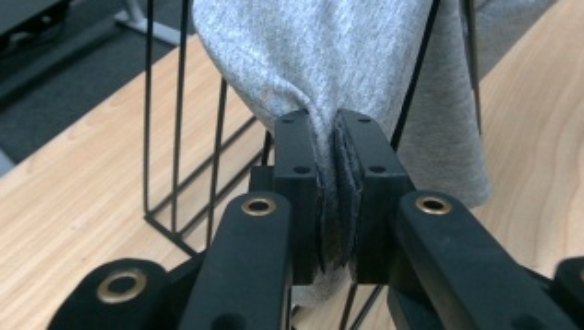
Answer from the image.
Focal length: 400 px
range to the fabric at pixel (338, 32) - 141 mm
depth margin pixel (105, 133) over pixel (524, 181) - 87 mm
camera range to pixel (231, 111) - 354 mm
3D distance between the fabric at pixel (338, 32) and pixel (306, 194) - 79 mm
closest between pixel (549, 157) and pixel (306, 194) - Pixel (306, 194)
